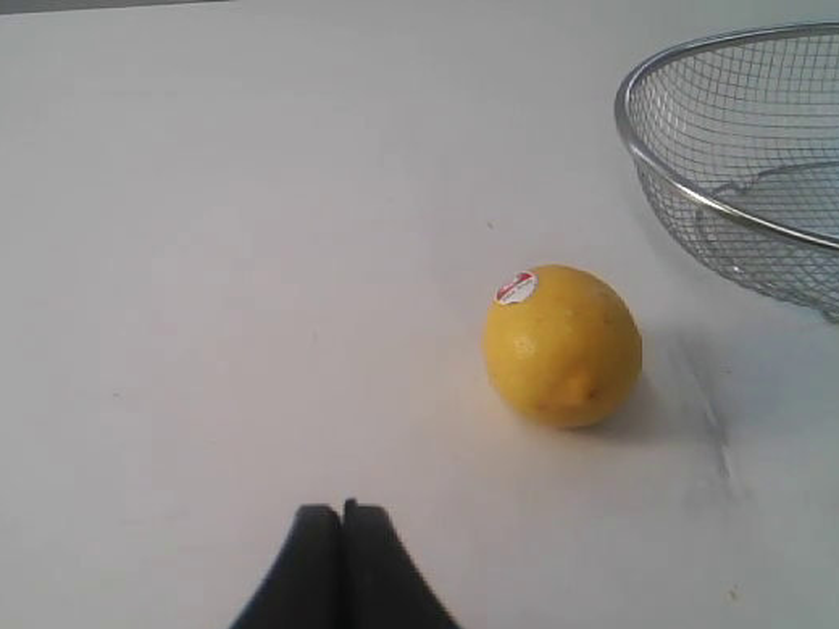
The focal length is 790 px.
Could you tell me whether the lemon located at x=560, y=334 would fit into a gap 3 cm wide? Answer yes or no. no
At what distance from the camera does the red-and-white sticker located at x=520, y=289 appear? Estimated at 28.6 cm.
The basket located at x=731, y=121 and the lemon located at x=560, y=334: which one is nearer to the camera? That would be the lemon.
